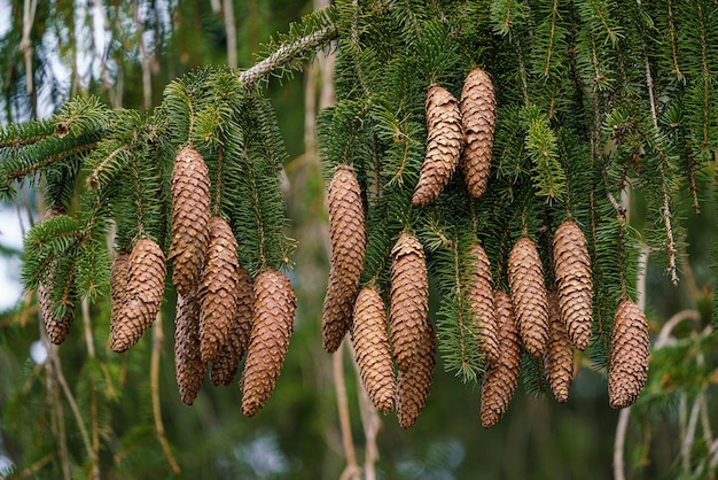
camera depth of the spot at pixel column 702, row 28: 98.0 centimeters
camera depth of the elongated cone at pixel column 344, row 255: 93.4 centimeters
camera depth of the spot at pixel column 221, row 187: 97.6 centimeters
camera depth of the twig at pixel column 156, row 394: 145.5 centimeters
